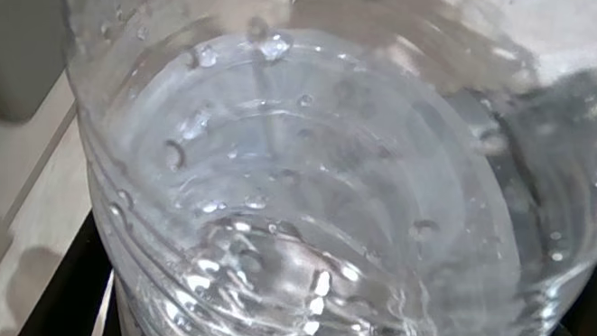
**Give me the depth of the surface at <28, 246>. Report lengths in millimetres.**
I'd say 655 millimetres.

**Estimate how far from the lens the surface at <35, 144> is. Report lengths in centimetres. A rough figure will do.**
About 67 centimetres.

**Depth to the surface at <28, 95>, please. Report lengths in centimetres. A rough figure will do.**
I'd say 61 centimetres.

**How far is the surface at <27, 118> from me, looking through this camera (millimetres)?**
Roughly 649 millimetres.

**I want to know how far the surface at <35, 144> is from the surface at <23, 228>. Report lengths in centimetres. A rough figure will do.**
About 10 centimetres, straight-line.

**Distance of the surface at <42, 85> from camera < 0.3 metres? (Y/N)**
N

